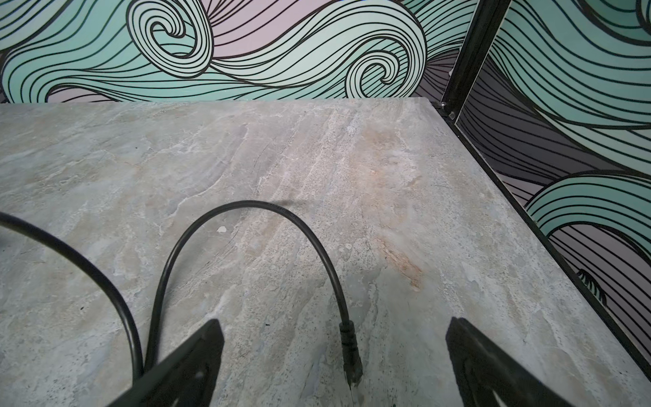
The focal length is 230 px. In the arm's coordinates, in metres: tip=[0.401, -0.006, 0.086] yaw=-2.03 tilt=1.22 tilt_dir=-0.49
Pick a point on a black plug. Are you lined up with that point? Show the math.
Black plug: at (353, 378)
Going straight down, the gripper lands at: (324, 369)
Error right in the picture ≈ 0.017 m
Error up in the picture ≈ -0.006 m
Picture right, in the arm's axes = (cos(yaw), sin(yaw)) = (cos(-2.03), sin(-2.03)) = (-0.443, -0.896)
Picture up, in the arm's axes = (-sin(yaw), cos(yaw)) = (0.896, -0.443)
Move = error right * picture right + error up * picture up = 0.017 * (-0.443, -0.896) + (-0.006) * (0.896, -0.443) = (-0.013, -0.013) m
Goal = tip + move = (0.401, -0.006) + (-0.013, -0.013) = (0.388, -0.019) m
Length of the move = sqrt((-0.013)^2 + (-0.013)^2) = 0.018 m
Lined up (within 0.02 m)? 0.018 < 0.02, so yes
